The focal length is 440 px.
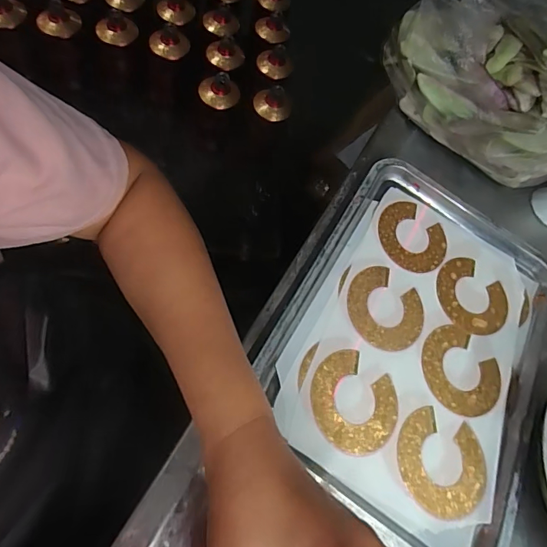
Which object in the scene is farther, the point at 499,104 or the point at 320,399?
the point at 499,104

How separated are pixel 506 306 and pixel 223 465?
1.256 feet

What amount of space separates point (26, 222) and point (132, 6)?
727 millimetres

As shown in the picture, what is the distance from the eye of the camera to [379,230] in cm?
49.2

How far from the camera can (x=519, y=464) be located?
0.451 meters

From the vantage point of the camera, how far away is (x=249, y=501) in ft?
0.797

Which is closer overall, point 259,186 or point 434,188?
point 434,188

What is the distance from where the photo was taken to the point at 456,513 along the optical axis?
0.426 m

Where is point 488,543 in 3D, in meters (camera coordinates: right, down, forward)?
(0.178, 0.215, 0.418)

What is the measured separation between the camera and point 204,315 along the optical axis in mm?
303

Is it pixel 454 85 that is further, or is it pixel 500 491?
pixel 454 85

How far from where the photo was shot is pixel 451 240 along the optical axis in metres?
0.515

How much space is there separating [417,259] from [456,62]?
0.780ft

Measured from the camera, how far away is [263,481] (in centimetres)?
24.7

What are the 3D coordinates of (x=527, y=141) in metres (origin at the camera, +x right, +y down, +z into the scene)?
(0.289, -0.153, 0.479)

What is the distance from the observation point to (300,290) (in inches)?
17.21

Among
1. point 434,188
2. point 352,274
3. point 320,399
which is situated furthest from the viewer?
point 434,188

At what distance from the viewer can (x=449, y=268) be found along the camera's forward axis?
19.79 inches

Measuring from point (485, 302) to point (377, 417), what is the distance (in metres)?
0.182

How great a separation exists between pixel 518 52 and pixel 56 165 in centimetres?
54.9

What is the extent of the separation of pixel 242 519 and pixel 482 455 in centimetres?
29.6

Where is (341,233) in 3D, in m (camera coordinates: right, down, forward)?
(0.073, -0.048, 0.465)

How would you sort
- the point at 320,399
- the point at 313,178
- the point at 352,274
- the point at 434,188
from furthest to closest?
the point at 313,178
the point at 434,188
the point at 352,274
the point at 320,399
